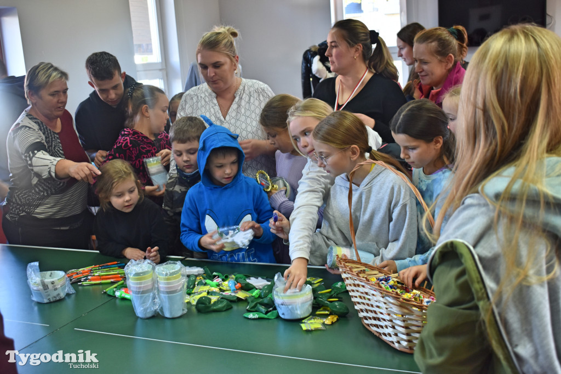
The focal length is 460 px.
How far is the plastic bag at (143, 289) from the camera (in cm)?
150.1
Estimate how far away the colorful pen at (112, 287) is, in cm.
177.6
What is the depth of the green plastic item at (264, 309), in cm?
143.6
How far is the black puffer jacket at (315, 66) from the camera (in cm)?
290.8
